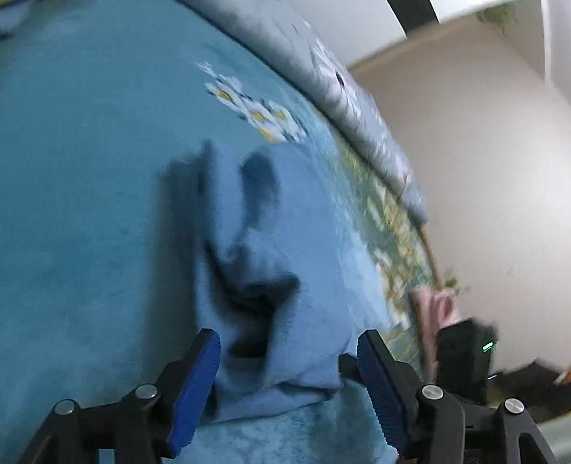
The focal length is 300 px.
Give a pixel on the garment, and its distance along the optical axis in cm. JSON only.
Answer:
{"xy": [275, 265], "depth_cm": 18.1}

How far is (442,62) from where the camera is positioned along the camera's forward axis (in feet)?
8.599

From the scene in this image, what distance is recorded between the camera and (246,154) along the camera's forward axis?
0.330 meters

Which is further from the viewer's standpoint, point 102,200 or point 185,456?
point 102,200

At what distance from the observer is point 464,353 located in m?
0.224

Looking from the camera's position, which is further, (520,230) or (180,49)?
(520,230)

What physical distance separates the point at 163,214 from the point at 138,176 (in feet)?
0.111

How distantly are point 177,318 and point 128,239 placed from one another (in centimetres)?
5.9

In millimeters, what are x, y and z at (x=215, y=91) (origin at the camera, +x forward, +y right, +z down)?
(335, -87, -179)

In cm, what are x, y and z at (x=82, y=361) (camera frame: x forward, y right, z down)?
(11.0, -10.1, 6.2)

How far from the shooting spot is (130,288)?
0.153 m

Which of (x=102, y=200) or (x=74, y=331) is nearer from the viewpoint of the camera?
(x=74, y=331)

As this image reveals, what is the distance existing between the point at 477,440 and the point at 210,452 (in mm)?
152

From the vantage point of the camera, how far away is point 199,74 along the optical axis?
12.59 inches

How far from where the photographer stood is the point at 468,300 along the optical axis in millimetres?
1962

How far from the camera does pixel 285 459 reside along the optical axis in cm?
17.9

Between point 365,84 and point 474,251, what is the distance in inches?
93.50

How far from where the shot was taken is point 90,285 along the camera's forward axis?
0.132 meters
